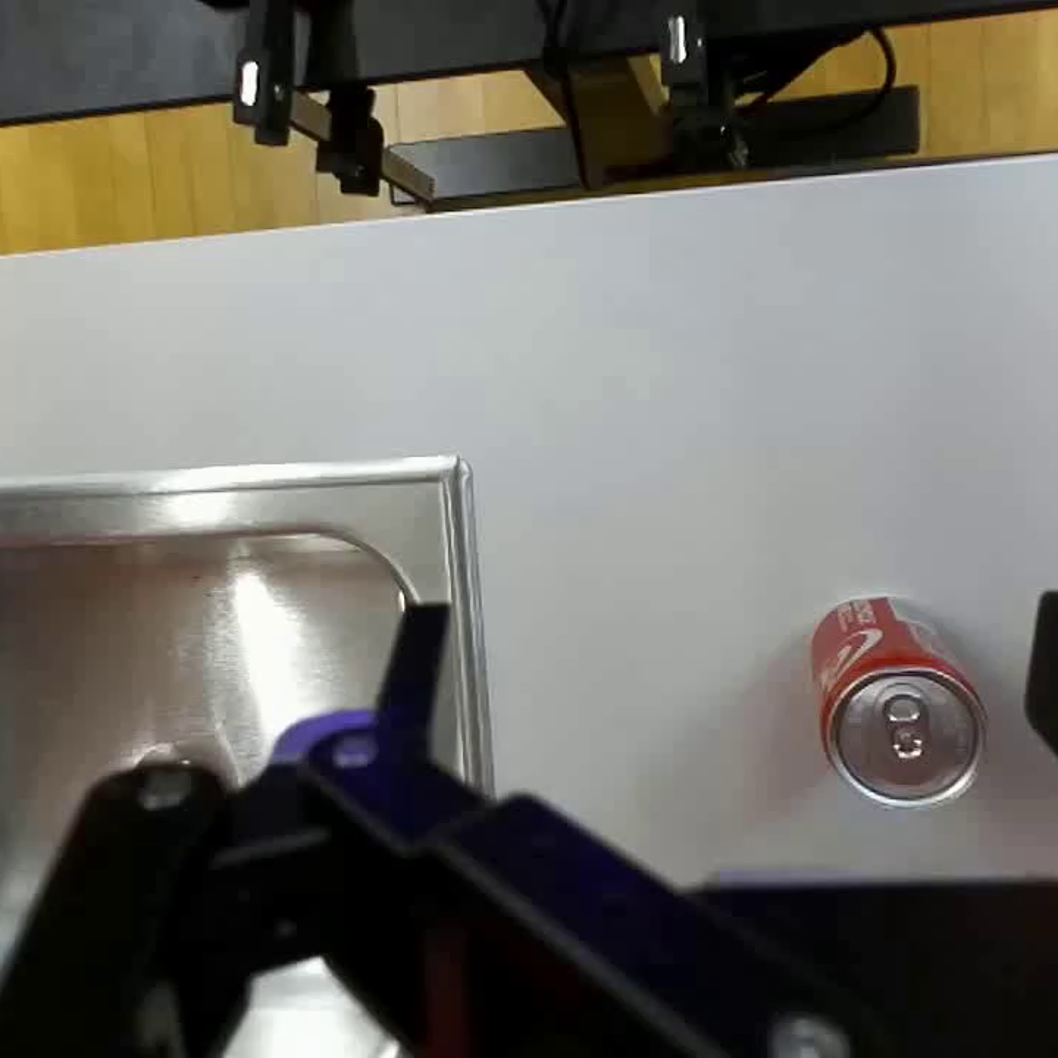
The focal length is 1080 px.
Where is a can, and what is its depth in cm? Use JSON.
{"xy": [901, 707], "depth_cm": 38.3}
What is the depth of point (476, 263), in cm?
49.2
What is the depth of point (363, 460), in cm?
51.4
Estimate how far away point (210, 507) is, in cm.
51.4
